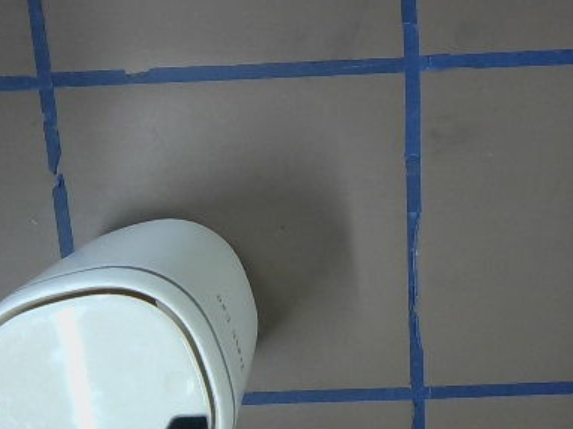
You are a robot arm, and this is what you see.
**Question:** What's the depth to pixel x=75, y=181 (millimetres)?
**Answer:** About 495 mm

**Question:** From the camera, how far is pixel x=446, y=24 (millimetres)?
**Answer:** About 434 mm

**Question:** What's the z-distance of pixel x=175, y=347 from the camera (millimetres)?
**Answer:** About 368 mm

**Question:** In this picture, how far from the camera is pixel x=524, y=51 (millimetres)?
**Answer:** About 433 mm

